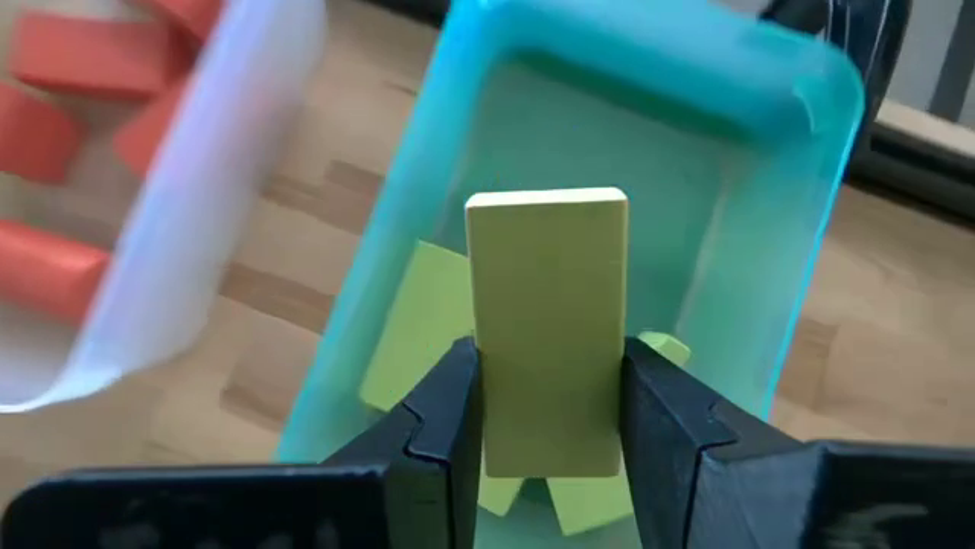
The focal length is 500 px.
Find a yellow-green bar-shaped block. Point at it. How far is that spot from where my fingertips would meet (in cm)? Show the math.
Where the fingertips would meet: at (543, 361), depth ≈ 10.9 cm
Yellow-green bar-shaped block: at (546, 235), depth ≈ 9.1 cm
Ahead = object depth - fingertip depth = 9.1 - 10.9 = -1.8 cm
Right of the fingertips ≈ -0.1 cm
Down from the fingertips ≈ -2.6 cm
Straight-line distance = √(ahead² + right² + down²) = √((-1.8)² + (-0.1)² + (-2.6)²) = 3.2 cm
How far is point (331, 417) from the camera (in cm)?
15.8
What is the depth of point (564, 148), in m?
0.214
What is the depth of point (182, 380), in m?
0.204
